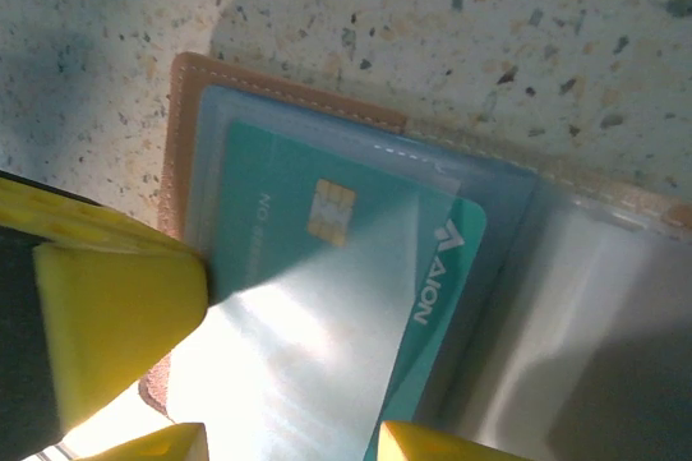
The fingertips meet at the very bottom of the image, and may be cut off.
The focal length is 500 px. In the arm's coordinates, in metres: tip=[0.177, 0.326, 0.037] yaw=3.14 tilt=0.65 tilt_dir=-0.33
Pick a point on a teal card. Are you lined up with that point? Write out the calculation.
Teal card: pixel (347, 270)
Where the gripper would land, going straight down: (327, 417)
Offset right in the image ≈ 0.004 m
Offset up in the image ≈ 0.032 m
Image right, in the arm's axes = (cos(yaw), sin(yaw)) = (cos(3.14), sin(3.14)) = (-1.000, 0.002)
Image up, in the arm's axes = (-sin(yaw), cos(yaw)) = (-0.002, -1.000)
Move = offset right × image right + offset up × image up = 0.004 × (-1.000, 0.002) + 0.032 × (-0.002, -1.000) = (-0.004, -0.032) m
Goal = tip + move = (0.177, 0.326) + (-0.004, -0.032) = (0.173, 0.294) m
Distance to move = √((-0.004)² + (-0.032)²) = 0.032 m
Lined up (within 0.02 m)? 0.032 ≥ 0.02, so no
